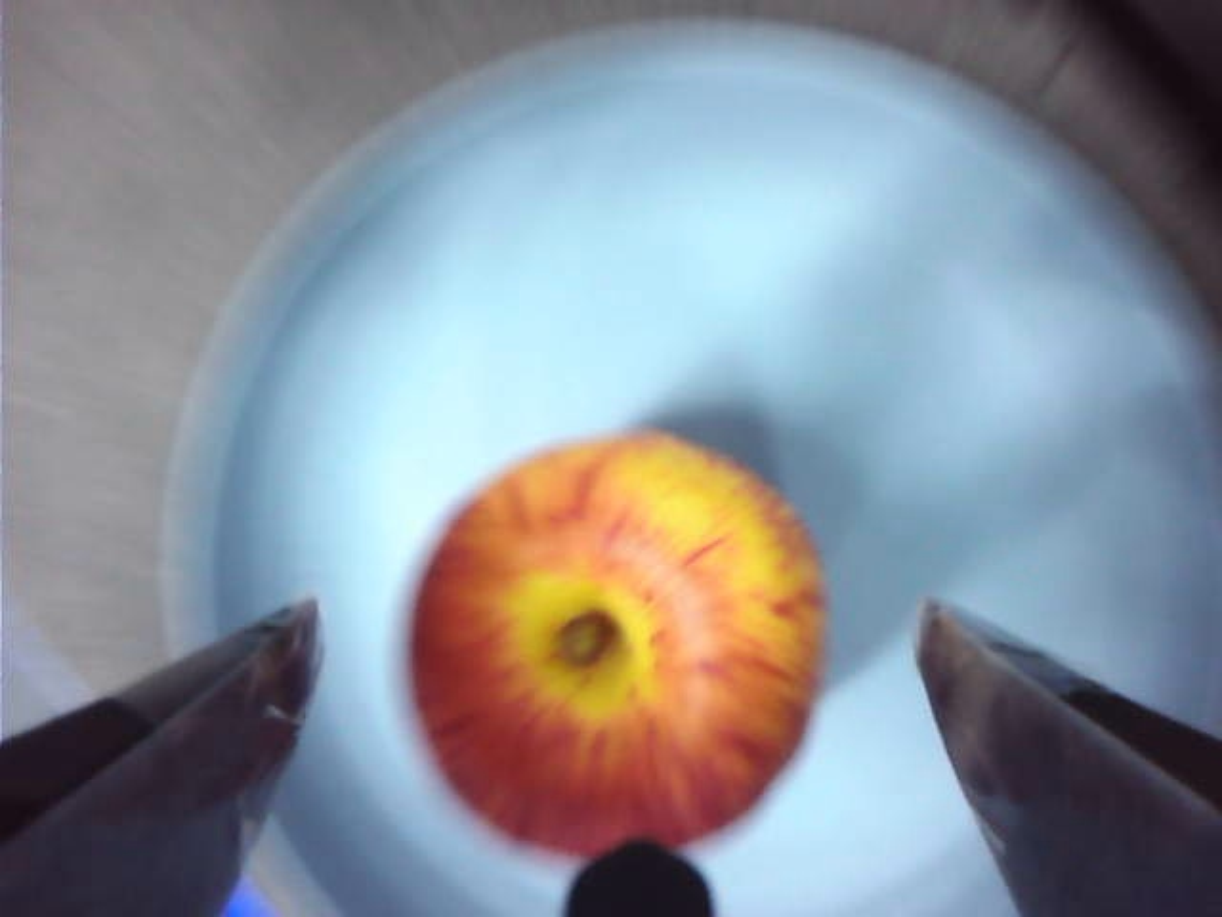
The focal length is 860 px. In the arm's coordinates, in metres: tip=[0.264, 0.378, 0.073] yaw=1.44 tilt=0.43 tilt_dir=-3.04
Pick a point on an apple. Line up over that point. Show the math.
Apple: pixel (617, 648)
Where the gripper would land: (625, 622)
Error right in the picture: about -0.001 m
Error up in the picture: about -0.002 m
Picture right, in the arm's axes = (cos(yaw), sin(yaw)) = (cos(1.44), sin(1.44)) = (0.130, 0.991)
Picture up, in the arm's axes = (-sin(yaw), cos(yaw)) = (-0.991, 0.130)
Move = error right * picture right + error up * picture up = -0.001 * (0.130, 0.991) + (-0.002) * (-0.991, 0.130) = (0.002, -0.001) m
Goal = tip + move = (0.264, 0.378) + (0.002, -0.001) = (0.266, 0.377) m
Length of the move = sqrt(0.002^2 + (-0.001)^2) = 0.002 m
Lined up before moving (within 0.02 m)? 0.002 < 0.02, so yes
